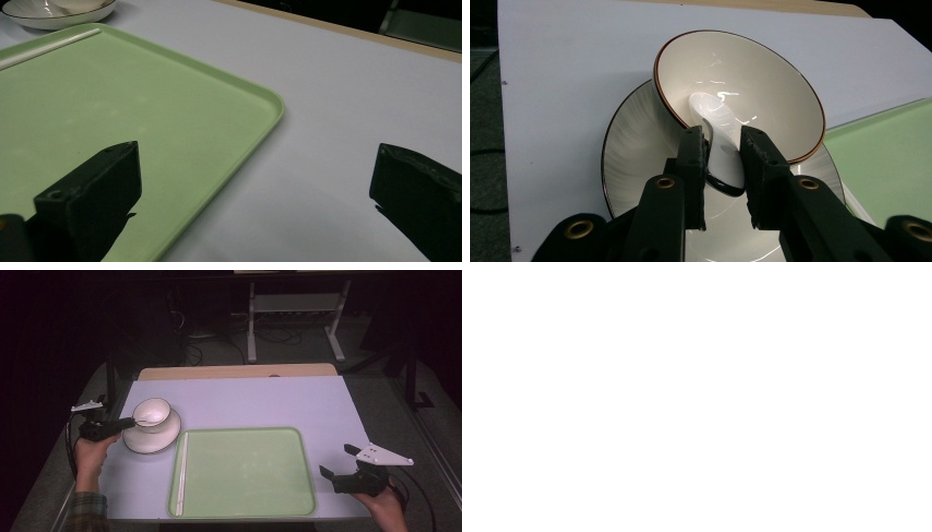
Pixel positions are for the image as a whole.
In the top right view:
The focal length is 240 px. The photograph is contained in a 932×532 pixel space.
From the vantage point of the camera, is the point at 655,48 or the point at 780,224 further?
the point at 655,48

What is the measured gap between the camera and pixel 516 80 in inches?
7.30

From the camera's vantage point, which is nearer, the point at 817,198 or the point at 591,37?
the point at 817,198

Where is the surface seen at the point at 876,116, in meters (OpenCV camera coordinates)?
(0.225, -0.019, 0.302)

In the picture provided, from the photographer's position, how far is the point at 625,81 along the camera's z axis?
22.0cm

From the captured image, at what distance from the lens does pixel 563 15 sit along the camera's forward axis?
242 millimetres

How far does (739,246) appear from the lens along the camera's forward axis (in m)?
0.16

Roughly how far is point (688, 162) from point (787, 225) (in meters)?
0.04

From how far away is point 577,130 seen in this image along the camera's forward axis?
0.584 ft

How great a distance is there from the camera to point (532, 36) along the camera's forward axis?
214 mm

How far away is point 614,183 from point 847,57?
1.414ft

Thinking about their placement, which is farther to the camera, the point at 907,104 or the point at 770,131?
the point at 907,104

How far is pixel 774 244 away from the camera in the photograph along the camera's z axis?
16.5cm

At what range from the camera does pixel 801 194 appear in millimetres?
63

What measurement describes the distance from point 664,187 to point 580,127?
14.2cm

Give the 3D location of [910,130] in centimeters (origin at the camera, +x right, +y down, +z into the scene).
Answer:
(28.8, -0.1, 32.3)

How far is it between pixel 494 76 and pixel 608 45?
0.94m
